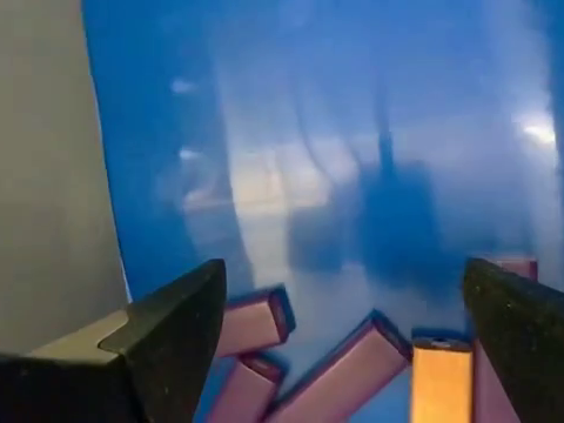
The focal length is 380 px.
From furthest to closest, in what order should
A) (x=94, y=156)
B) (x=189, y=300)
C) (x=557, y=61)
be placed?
(x=94, y=156) → (x=557, y=61) → (x=189, y=300)

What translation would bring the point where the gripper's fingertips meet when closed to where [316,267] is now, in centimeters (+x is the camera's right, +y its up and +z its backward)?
(-0.3, -0.8, -7.6)

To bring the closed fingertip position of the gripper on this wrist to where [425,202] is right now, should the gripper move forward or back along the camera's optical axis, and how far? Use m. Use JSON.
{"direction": "forward", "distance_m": 0.061}

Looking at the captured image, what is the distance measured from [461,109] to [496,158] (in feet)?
0.086

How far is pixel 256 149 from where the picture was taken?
187mm

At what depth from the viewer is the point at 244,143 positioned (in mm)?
189

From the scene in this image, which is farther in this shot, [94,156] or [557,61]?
[94,156]

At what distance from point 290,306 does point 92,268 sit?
3.77 inches

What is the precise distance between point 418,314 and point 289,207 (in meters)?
0.079

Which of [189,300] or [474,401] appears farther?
[474,401]

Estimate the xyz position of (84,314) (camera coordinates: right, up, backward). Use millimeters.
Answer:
(-88, -46, -178)

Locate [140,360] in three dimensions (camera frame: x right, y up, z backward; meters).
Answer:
(-0.023, -0.024, -0.064)

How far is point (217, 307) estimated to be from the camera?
98mm

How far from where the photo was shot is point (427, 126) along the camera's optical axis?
0.166 m

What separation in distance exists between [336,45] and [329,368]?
0.149 metres

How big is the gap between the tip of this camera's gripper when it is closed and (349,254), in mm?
73

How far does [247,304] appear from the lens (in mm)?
183

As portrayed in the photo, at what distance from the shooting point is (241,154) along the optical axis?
7.46 inches

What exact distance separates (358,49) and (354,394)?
157mm

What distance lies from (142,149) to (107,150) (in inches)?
0.78

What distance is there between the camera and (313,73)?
0.177 metres

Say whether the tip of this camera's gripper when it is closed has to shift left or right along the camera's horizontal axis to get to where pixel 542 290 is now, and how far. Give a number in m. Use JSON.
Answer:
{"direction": "right", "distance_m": 0.037}

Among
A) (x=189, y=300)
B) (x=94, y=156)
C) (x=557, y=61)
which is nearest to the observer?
(x=189, y=300)

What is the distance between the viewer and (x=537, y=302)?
73 millimetres

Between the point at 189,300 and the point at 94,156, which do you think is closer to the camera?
the point at 189,300

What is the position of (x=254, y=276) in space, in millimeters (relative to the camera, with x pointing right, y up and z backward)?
(-13, -32, -192)

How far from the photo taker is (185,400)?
0.081 m
